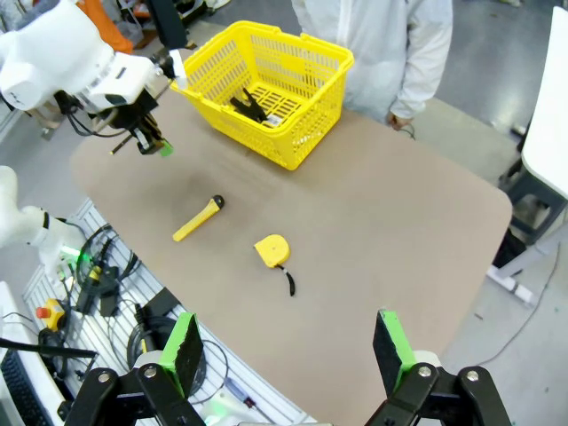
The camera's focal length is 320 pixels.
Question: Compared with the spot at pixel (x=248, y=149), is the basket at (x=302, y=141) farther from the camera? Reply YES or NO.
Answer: NO

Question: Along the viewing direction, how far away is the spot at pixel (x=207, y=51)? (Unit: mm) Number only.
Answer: 685

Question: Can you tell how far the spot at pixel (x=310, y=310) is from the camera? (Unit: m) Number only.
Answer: 0.585

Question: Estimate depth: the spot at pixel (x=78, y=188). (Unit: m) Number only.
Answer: 2.160

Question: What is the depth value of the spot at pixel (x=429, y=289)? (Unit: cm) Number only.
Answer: 55.3

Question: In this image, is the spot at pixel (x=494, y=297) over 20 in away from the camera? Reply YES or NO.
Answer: YES

